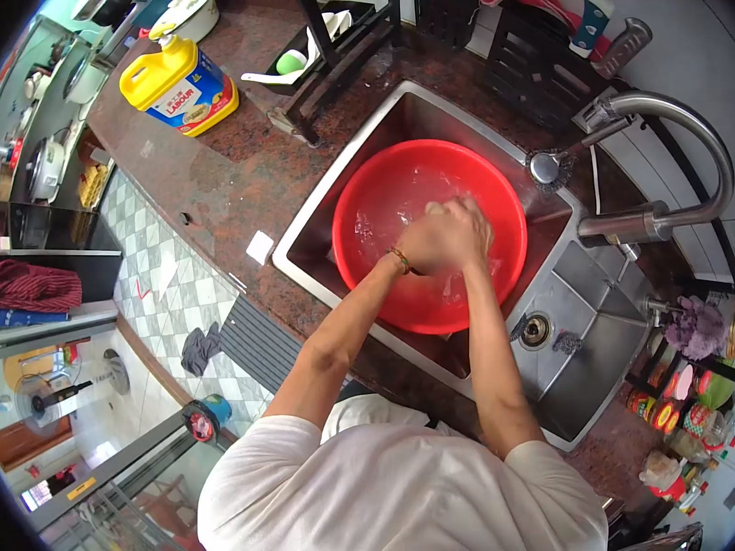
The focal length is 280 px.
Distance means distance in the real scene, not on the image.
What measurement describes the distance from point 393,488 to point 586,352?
69.0 centimetres

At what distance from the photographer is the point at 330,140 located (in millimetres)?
462

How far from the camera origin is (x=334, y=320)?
15.45 inches

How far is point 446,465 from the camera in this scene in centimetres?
22.7

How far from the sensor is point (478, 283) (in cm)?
39.0

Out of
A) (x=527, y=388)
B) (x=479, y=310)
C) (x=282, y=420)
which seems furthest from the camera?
(x=527, y=388)

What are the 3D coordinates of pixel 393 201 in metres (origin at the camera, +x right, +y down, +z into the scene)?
(0.056, -0.162, 0.608)

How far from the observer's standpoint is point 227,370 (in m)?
1.401

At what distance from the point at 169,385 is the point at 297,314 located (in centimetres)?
173.2

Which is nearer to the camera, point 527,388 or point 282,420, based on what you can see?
point 282,420

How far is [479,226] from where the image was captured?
39.5 cm

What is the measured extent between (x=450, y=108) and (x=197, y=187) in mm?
524

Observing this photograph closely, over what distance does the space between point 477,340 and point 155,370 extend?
204.2cm

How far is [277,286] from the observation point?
0.483 metres

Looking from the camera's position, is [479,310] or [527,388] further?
[527,388]

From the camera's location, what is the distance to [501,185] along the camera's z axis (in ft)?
1.677

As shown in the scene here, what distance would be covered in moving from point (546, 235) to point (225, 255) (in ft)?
2.205

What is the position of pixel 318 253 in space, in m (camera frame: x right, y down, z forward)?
(-0.112, -0.050, 0.637)

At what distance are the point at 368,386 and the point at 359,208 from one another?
0.364 m

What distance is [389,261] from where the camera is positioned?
18.10 inches

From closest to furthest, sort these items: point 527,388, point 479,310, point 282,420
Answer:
point 282,420
point 479,310
point 527,388

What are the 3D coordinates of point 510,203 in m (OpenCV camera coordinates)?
(0.291, -0.149, 0.515)
